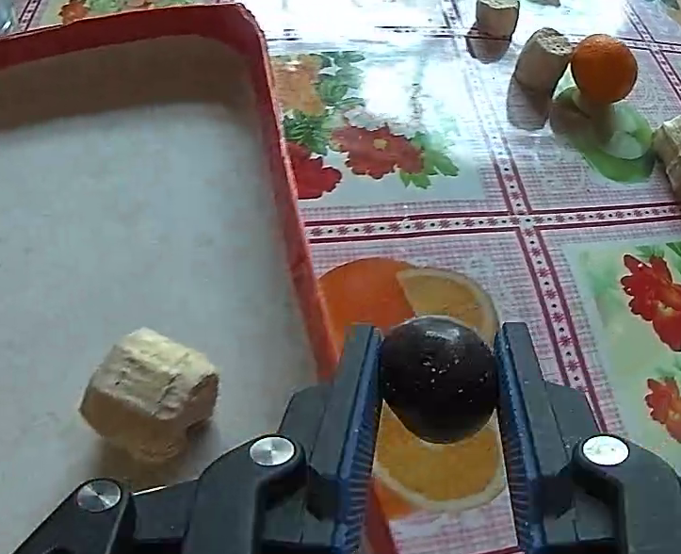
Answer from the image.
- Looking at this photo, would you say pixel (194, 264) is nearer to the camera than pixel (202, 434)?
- No
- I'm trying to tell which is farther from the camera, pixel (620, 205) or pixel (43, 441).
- Pixel (620, 205)
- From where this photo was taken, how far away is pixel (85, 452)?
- 16.3 cm
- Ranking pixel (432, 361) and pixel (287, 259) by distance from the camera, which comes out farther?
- Pixel (287, 259)
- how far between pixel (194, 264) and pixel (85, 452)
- 7.6 cm
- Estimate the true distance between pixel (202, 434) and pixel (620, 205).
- 18.5 cm
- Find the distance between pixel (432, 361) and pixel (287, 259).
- 10.0 cm
